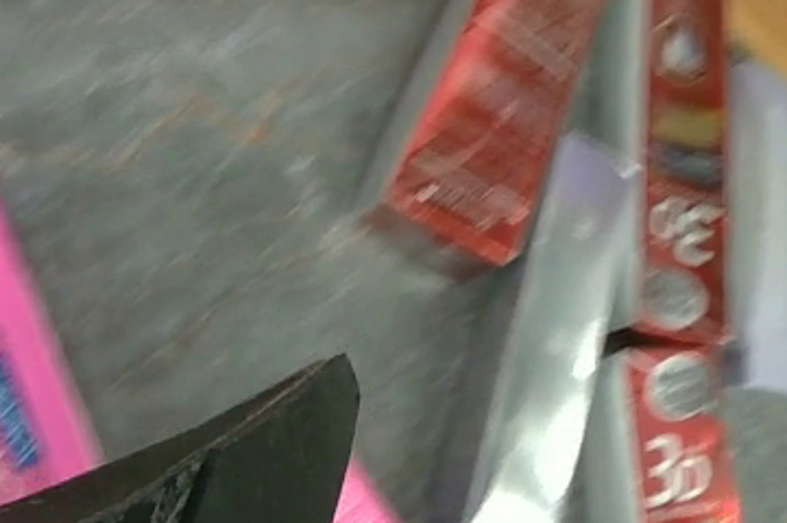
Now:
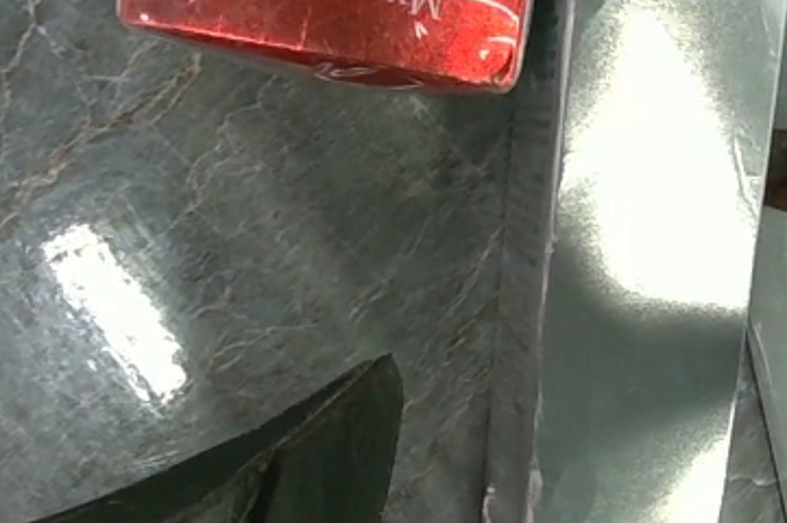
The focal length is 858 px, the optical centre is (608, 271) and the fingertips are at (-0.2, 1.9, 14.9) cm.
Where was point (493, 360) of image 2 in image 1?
[454, 413]
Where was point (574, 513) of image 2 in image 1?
[509, 445]
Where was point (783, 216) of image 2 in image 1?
[606, 363]
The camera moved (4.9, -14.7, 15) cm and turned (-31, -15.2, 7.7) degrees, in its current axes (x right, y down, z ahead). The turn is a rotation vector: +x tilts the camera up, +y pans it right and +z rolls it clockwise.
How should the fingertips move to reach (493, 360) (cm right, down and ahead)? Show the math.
In image 1: (454, 413)
Lens distortion: small
Without the rotation = (454, 413) rotated by (31, 15.2, -7.7) degrees = (674, -64)
Parallax in y = -64 - 360 = -424 px
Pixels from centre = -64 - 271 = -335 px
Depth = (focal length × move down - pixels from centre × move ahead) / parallax = (858 × (-14.7) - (-335) × 15) / (-424) = (-12612.6 - (-5025)) / (-424) = -7587.6 / (-424) = 17.9 cm
Right of the camera = (x - centre x) × depth / focal length = (493 - 608) × 17.9 / 858 = -2.4 cm
Down from the camera = (y - centre y) × depth / focal length = (360 - 271) × 17.9 / 858 = 1.9 cm
Offset = (right, down, depth) - fingertips = (-2.4, 1.9, 17.9) - (-0.2, 1.9, 14.9) = (-2.2, 0.0, 3.0) cm
Would the fingertips close on that exact spot? no
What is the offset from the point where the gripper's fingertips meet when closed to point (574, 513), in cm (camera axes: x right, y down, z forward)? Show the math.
In image 1: (509, 445)
Lens distortion: small
Without the rotation = (509, 445) rotated by (31, 15.2, -7.7) degrees = (736, -39)
Parallax in y = -39 - 513 = -552 px
Pixels from centre = -39 - 271 = -310 px
Depth = (focal length × move down - pixels from centre × move ahead) / parallax = (858 × (-14.7) - (-310) × 15) / (-552) = (-12612.6 - (-4650)) / (-552) = -7962.6 / (-552) = 14.4 cm
Right of the camera = (x - centre x) × depth / focal length = (574 - 608) × 14.4 / 858 = -0.6 cm
Down from the camera = (y - centre y) × depth / focal length = (513 - 271) × 14.4 / 858 = 4.1 cm
Offset = (right, down, depth) - fingertips = (-0.6, 4.1, 14.4) - (-0.2, 1.9, 14.9) = (-0.4, 2.2, -0.5) cm
Would the fingertips close on that exact spot? maybe
